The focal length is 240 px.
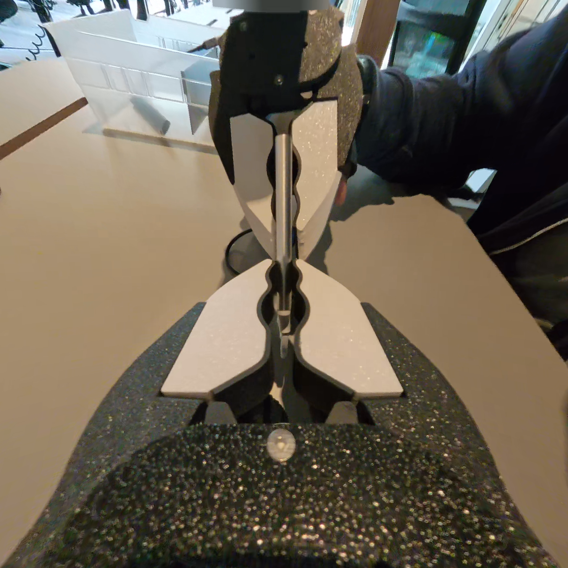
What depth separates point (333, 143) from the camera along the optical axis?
135 mm

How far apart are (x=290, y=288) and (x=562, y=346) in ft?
0.90

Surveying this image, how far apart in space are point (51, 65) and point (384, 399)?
0.79 meters

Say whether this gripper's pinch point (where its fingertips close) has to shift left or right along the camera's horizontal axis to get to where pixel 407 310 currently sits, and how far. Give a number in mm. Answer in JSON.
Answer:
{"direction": "right", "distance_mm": 117}

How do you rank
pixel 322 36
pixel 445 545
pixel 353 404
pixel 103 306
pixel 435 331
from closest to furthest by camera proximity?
pixel 445 545
pixel 353 404
pixel 322 36
pixel 103 306
pixel 435 331

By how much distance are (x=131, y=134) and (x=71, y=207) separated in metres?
0.18

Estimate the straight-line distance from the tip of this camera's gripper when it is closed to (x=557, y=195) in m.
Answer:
0.29

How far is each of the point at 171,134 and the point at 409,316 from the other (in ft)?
1.30

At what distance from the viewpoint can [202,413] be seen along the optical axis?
0.06 metres

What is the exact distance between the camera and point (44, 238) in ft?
0.70

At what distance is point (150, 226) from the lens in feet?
0.79

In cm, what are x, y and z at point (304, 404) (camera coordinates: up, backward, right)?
(-8.2, -16.1, 1.4)

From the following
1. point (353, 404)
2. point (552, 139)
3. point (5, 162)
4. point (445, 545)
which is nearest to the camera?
point (445, 545)

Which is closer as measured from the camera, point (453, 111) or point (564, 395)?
point (564, 395)

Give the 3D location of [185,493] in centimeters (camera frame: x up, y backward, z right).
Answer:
(-3.7, -4.3, -1.8)

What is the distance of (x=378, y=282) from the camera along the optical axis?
0.788 feet

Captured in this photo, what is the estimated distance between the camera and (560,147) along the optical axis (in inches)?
9.18

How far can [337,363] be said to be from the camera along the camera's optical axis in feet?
0.23

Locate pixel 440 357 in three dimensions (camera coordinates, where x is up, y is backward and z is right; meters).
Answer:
(-0.061, -0.198, 0.130)

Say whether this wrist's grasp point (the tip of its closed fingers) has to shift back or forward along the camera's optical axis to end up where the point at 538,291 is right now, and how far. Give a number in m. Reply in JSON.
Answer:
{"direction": "forward", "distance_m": 0.103}

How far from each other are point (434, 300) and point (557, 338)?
0.12 meters

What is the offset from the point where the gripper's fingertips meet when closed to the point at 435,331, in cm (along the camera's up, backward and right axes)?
(-5.4, -7.1, 13.7)

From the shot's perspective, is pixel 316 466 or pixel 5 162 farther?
pixel 5 162

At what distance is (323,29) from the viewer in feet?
0.44

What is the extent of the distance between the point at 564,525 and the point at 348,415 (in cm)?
20.7

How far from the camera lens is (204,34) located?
40.5cm
